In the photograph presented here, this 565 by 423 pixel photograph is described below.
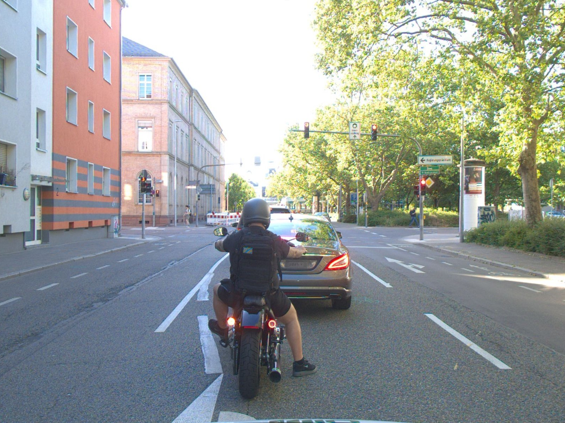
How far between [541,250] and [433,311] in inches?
479

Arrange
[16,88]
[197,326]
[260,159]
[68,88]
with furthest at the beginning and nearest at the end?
[260,159]
[68,88]
[16,88]
[197,326]

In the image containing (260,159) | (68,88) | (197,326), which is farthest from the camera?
(260,159)

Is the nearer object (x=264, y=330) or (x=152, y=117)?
(x=264, y=330)

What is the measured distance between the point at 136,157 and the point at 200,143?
740 inches

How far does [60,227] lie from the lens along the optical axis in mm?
22444

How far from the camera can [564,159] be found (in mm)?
21392

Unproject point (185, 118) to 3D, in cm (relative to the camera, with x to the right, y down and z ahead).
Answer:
(-986, -905, 5826)

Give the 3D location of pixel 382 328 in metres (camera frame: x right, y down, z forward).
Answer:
(1.32, 1.46, 7.48)

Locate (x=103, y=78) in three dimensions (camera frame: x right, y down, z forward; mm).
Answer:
(-8808, -6254, 28151)

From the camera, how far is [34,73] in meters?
20.1

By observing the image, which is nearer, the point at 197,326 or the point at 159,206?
the point at 197,326

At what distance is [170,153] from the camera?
166ft

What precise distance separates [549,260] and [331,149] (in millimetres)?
43711

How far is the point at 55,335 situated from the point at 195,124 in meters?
57.5

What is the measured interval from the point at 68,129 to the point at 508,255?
17.5m

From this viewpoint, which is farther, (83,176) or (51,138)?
(83,176)

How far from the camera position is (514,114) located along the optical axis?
20.9 m

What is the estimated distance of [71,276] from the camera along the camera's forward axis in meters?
13.6

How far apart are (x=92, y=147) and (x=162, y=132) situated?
22018 millimetres

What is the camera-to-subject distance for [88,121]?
2586 centimetres

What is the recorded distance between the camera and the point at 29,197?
63.6 feet

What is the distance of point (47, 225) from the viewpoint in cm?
2191
